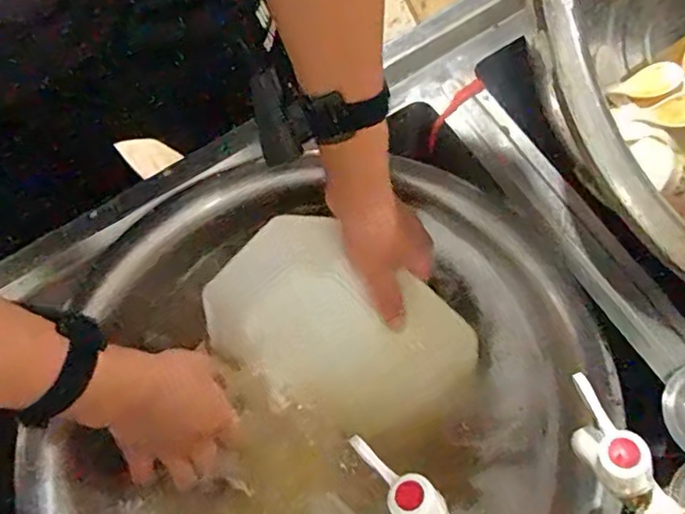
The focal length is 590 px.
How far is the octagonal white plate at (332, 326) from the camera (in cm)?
53.8
